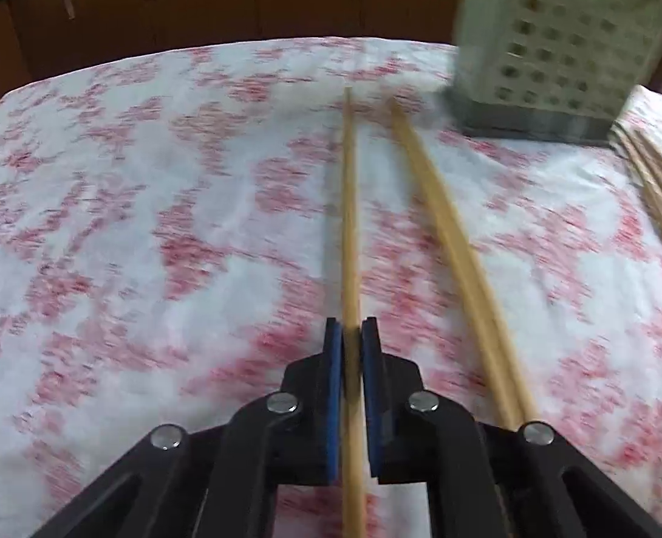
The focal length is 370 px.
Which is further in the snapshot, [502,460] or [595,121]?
[595,121]

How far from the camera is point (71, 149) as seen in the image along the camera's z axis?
19.9 centimetres

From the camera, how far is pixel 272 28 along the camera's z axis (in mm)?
1126

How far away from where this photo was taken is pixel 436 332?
133 millimetres

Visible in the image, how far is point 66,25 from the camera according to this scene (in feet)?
3.218

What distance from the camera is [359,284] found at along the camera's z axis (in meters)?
0.144

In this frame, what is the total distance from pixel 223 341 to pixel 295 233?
0.056m

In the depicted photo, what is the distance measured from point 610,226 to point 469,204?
8.6cm

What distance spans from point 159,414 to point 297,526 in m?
0.059

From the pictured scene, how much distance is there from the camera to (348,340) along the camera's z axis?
0.126 m

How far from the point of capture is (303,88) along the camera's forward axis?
227 mm

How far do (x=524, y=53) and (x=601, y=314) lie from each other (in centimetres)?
13.7

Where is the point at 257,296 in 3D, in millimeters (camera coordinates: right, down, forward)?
(-28, 11, 141)

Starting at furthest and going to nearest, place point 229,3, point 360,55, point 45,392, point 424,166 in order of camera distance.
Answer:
point 229,3 → point 360,55 → point 424,166 → point 45,392

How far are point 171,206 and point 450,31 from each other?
1.370 m

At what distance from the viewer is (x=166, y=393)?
0.389 feet

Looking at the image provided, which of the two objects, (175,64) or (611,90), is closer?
(611,90)

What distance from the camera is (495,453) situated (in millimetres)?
66

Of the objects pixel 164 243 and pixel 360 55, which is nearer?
pixel 164 243

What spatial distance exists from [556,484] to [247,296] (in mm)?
120

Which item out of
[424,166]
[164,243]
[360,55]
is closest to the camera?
[164,243]

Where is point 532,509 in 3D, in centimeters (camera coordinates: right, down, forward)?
(3.5, 4.4, 5.0)

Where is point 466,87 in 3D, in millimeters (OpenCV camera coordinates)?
(78, -104, 188)
